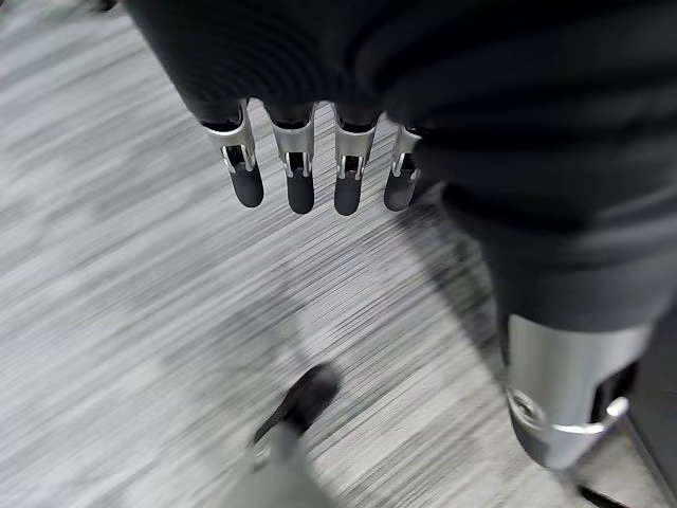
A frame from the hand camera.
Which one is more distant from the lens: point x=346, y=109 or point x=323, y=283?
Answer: point x=323, y=283
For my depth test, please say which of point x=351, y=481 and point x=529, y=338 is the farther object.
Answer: point x=351, y=481
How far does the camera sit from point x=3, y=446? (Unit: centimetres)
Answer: 53.0cm
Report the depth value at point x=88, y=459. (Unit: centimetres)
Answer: 54.1cm
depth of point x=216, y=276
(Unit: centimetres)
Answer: 60.2cm
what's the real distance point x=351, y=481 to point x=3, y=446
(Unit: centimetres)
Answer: 57.4cm
